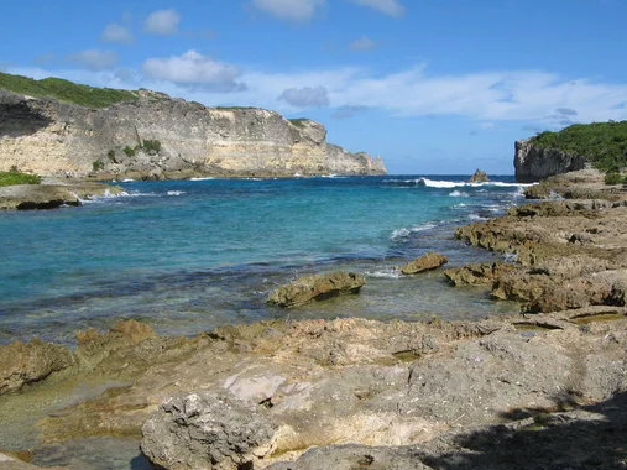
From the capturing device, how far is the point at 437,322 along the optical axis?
9.95 meters

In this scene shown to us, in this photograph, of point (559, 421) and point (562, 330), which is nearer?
point (559, 421)

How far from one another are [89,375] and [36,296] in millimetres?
6405

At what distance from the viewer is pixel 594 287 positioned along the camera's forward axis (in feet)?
36.7

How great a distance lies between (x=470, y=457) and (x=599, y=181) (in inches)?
1988

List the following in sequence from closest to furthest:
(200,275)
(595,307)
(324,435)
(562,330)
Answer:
(324,435)
(562,330)
(595,307)
(200,275)

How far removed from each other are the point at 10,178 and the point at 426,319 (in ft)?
159

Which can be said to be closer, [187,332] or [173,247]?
[187,332]

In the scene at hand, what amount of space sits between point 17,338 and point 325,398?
717cm

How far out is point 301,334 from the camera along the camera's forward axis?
9.56m

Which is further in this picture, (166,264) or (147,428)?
(166,264)

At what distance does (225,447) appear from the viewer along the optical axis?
561 centimetres

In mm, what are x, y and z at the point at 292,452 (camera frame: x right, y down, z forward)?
(-217, 2249, 5996)

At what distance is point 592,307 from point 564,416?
17.9ft

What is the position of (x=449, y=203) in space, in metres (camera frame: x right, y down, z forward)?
(11.80, -2.73, 50.17)

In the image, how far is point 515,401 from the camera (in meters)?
6.29

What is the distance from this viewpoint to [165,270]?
1804cm

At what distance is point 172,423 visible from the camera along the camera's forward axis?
18.8 feet

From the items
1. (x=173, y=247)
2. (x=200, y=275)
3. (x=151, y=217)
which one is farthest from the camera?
(x=151, y=217)

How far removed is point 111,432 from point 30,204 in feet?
125

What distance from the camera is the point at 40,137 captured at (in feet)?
246

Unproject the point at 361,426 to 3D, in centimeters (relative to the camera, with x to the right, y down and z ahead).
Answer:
(52, 205, 619)

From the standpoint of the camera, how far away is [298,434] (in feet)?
20.3
